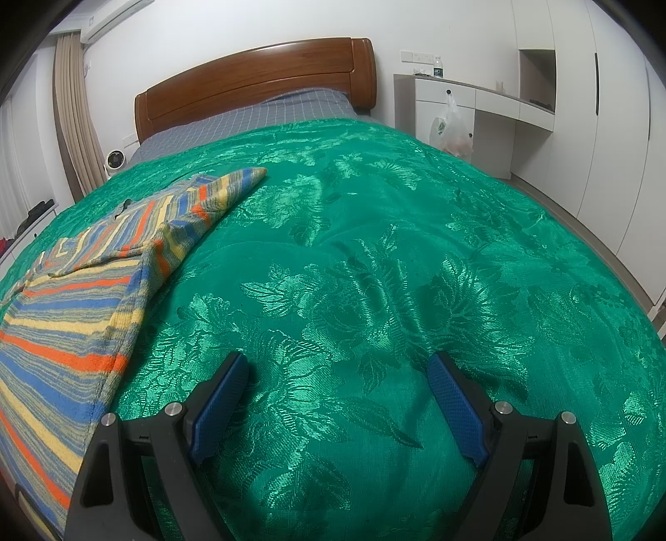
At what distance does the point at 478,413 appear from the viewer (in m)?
0.06

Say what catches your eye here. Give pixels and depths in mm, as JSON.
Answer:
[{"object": "headboard", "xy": [258, 79], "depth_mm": 1204}, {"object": "bedspread", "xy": [374, 249], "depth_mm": 152}]

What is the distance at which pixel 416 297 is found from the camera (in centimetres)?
12.1

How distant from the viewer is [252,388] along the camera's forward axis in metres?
0.10

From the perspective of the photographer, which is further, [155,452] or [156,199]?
[156,199]

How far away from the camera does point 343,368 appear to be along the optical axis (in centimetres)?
10.1

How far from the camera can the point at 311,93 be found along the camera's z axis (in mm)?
1201

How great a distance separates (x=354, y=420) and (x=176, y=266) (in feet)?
0.52

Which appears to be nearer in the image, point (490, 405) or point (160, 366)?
point (490, 405)

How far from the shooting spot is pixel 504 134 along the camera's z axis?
1.58 meters

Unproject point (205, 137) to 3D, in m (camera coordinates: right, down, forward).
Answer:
(-0.678, -0.770, 1.039)

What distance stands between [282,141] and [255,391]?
20.53 inches

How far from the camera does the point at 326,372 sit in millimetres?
100

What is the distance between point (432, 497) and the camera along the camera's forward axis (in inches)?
2.37

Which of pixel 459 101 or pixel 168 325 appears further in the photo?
pixel 459 101

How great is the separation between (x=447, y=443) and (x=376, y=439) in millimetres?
27

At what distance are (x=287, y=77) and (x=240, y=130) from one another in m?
0.63

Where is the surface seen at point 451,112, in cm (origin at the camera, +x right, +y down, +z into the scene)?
(66.1, -99.9, 111.8)
